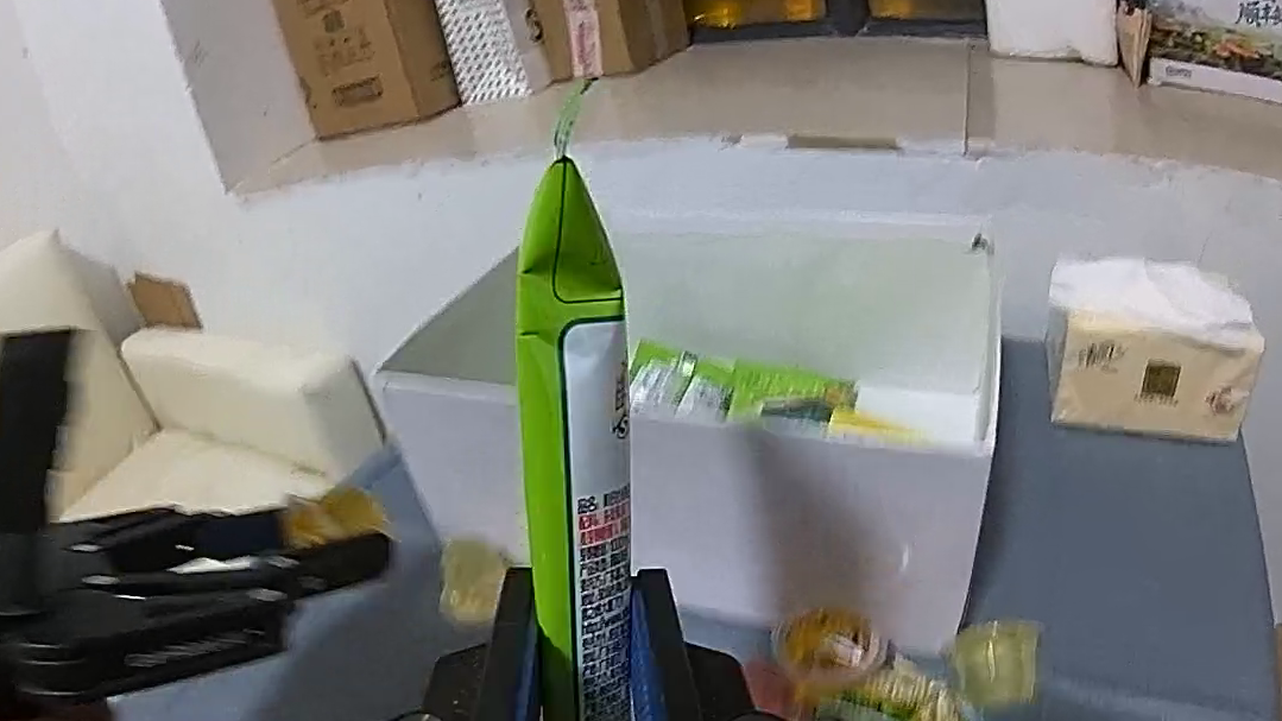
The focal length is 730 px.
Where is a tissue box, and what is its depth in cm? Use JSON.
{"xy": [1149, 347], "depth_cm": 31.6}
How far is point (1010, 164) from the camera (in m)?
0.437
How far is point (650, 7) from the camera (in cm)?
89.2
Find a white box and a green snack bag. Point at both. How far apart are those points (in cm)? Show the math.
White box: at (766, 524), depth ≈ 28.3 cm
Green snack bag: at (575, 411), depth ≈ 9.5 cm
Difference across the image ≈ 8.9 cm
Depth difference = 28.3 - 9.5 = 18.8 cm
Total distance = √(difference across the image² + depth difference²) = √(8.9² + 18.8²) = 20.8 cm
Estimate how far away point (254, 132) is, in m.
0.929
